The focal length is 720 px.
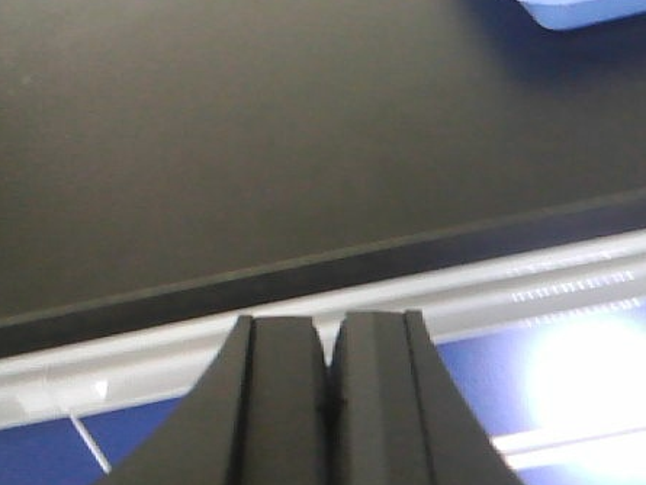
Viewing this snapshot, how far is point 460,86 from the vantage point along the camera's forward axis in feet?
1.298

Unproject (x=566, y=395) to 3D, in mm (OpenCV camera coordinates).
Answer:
(149, 93, 450)

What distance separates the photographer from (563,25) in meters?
0.413

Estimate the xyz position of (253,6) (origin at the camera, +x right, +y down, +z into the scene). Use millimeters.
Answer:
(-53, -179, 533)

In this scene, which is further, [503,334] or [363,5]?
[363,5]

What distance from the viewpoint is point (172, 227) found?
35.1 centimetres

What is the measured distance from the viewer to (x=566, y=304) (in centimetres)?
39.0

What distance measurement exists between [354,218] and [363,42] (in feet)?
0.565

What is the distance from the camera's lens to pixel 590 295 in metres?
0.387

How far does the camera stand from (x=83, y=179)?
0.398 metres

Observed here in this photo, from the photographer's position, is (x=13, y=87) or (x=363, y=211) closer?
(x=363, y=211)

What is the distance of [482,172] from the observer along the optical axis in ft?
1.109

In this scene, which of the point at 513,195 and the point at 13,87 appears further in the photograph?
the point at 13,87

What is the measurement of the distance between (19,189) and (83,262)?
0.295ft

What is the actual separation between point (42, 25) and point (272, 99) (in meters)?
0.269

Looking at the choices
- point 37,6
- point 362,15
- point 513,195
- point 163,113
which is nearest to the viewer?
point 513,195

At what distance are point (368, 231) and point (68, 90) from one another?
26.8 centimetres

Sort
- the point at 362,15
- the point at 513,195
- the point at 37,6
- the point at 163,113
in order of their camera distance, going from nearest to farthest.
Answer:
the point at 513,195 → the point at 163,113 → the point at 362,15 → the point at 37,6

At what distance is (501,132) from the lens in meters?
0.357

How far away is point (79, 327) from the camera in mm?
328

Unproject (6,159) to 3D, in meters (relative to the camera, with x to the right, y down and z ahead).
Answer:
(-0.189, -0.050, 0.431)

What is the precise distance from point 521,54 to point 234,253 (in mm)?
209

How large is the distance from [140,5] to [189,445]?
21.82 inches
